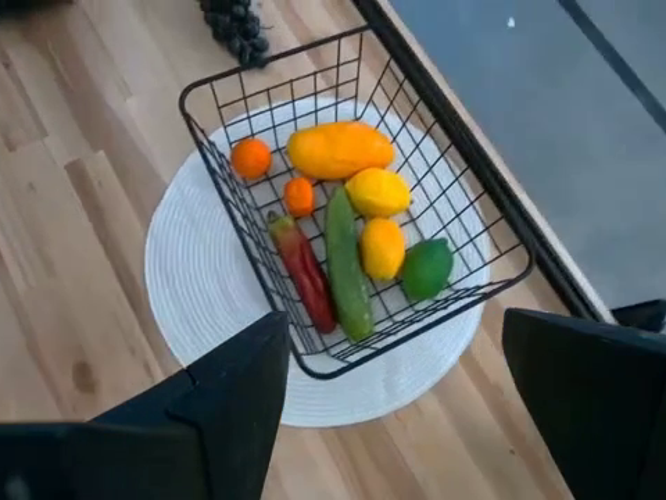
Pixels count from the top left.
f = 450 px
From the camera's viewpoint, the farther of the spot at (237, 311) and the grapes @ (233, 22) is the grapes @ (233, 22).
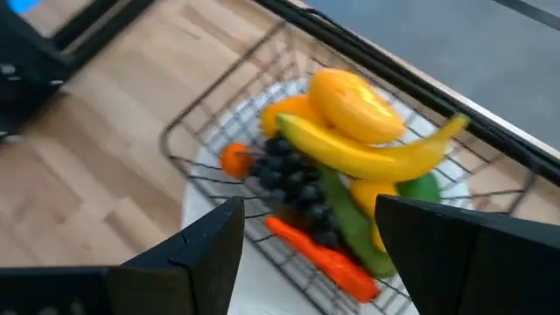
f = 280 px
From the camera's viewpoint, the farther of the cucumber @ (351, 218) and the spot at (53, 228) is the spot at (53, 228).
